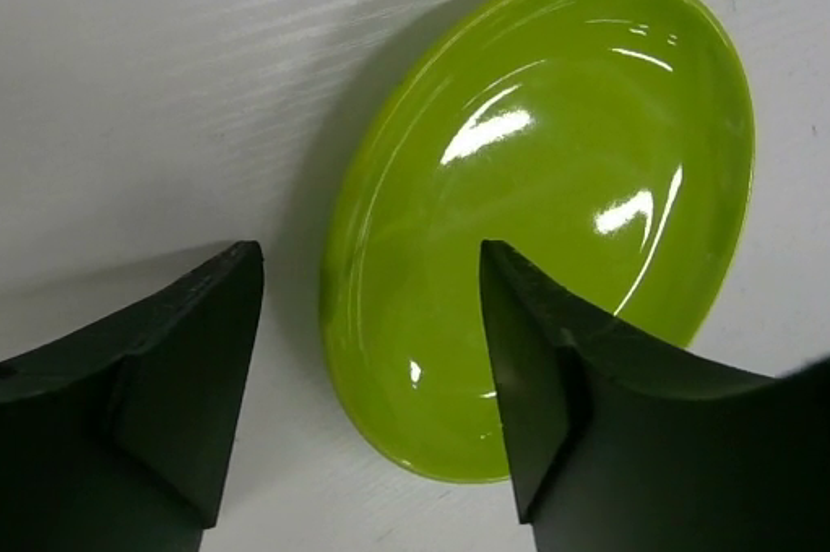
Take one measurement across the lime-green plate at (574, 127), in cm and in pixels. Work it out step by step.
Real size: about 14.7 cm
Edges: (328, 362), (739, 63)
Size in the image = sqrt((739 - 328)^2 + (362 - 63)^2) = 508 px
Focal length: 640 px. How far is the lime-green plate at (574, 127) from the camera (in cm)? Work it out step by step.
Distance = focal length * real size / size in the image = 640 * 14.7 / 508 = 18.5 cm
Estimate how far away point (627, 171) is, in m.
0.192
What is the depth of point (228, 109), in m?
0.135
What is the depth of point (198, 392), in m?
0.103
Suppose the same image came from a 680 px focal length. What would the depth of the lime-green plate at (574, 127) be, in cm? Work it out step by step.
Distance = focal length * real size / size in the image = 680 * 14.7 / 508 = 19.7 cm
